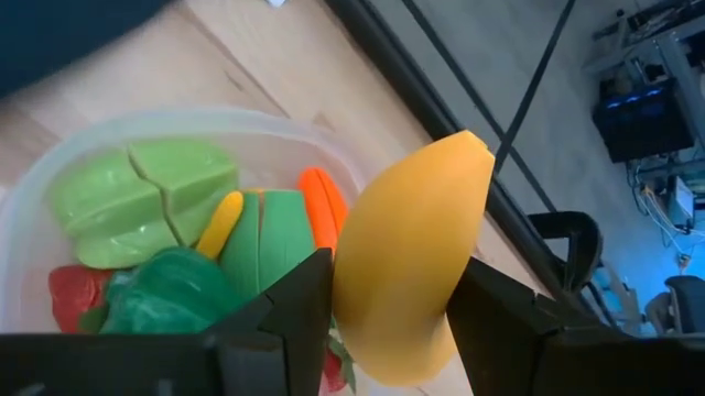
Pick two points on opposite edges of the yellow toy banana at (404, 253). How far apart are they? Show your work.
Actual size ≈ 3.1 cm
Opposite edges: (340, 240), (465, 266)
Size in pixels = sqrt((465 - 340)^2 + (266 - 240)^2) = 128 px
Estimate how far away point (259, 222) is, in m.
0.160
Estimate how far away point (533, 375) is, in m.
0.060
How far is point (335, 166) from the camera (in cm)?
21.8
